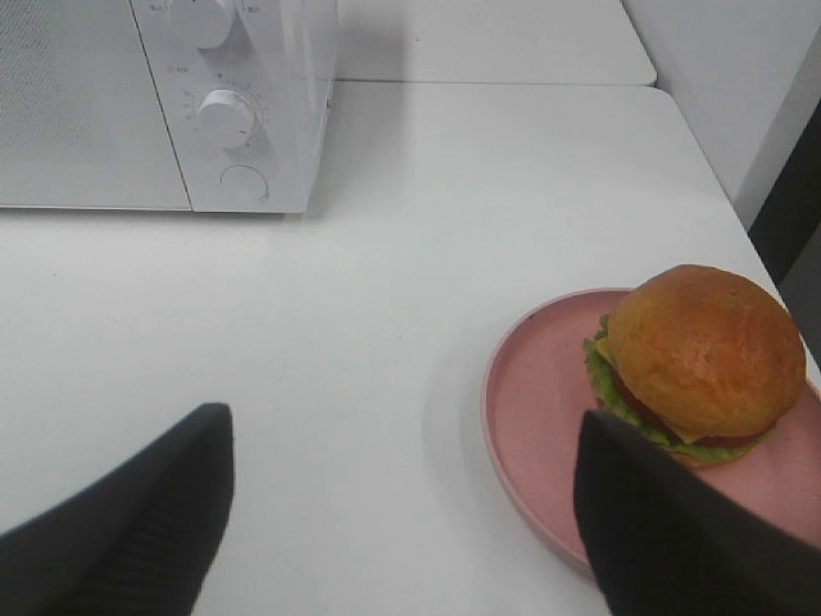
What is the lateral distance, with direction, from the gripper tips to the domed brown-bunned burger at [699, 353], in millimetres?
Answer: For the domed brown-bunned burger at [699, 353]: 146 mm right.
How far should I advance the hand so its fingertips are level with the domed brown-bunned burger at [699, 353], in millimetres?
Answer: Close to 182 mm.
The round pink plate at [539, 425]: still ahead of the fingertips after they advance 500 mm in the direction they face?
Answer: No
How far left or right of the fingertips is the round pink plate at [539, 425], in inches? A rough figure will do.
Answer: Roughly 3 in right.
